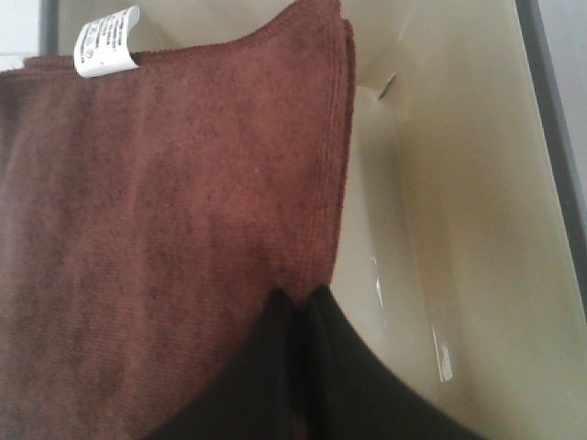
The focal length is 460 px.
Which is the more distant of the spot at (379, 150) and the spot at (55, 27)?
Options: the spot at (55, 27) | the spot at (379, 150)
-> the spot at (379, 150)
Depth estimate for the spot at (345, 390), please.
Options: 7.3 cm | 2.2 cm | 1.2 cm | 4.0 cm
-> 7.3 cm
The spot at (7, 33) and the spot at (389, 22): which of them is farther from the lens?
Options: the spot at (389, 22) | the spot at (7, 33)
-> the spot at (7, 33)
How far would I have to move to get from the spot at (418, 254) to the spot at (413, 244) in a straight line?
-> 1.0 cm
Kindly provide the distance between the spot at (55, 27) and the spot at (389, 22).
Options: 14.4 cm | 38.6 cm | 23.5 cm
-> 23.5 cm
